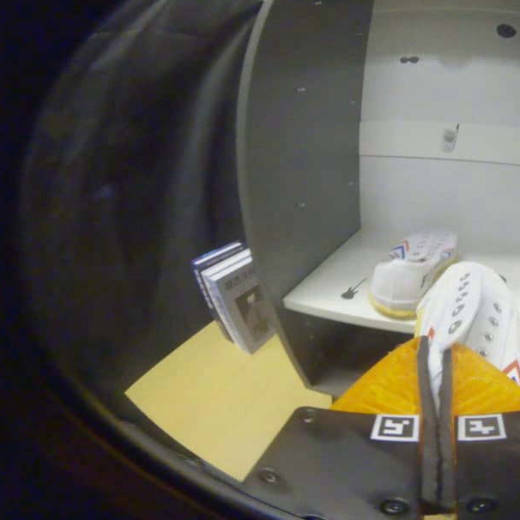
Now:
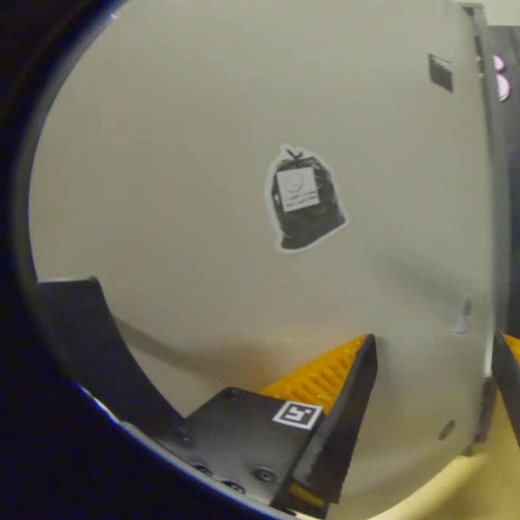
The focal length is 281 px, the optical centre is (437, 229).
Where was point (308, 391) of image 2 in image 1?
moved
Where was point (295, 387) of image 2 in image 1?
moved
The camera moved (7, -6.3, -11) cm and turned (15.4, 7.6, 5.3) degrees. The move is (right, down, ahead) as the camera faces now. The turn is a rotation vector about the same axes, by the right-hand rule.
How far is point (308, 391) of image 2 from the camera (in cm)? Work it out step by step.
In image 1: it moved, so can't triangulate
Estimated depth: about 8.2 cm
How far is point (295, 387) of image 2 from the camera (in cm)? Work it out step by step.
In image 1: it moved, so can't triangulate
Estimated depth: about 8.3 cm
